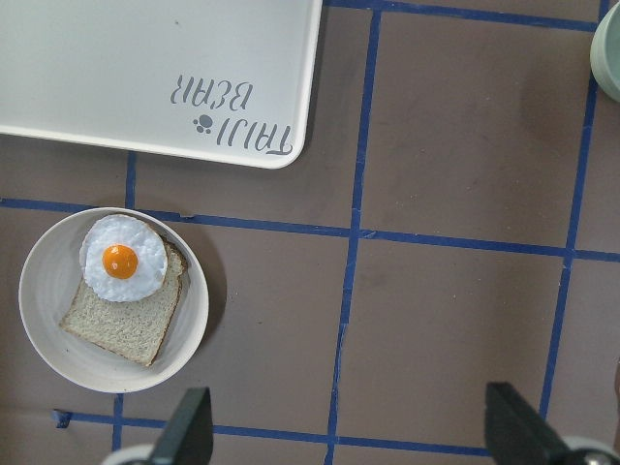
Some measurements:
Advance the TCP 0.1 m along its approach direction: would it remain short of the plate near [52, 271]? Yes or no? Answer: Yes.
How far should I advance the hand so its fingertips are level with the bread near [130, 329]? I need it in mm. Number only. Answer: 315
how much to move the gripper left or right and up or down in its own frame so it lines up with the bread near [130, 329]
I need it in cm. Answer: left: 21, then down: 8
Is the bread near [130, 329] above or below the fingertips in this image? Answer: Above.
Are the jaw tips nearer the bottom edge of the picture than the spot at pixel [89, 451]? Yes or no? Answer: No.
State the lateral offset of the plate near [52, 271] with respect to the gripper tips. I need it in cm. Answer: left: 29
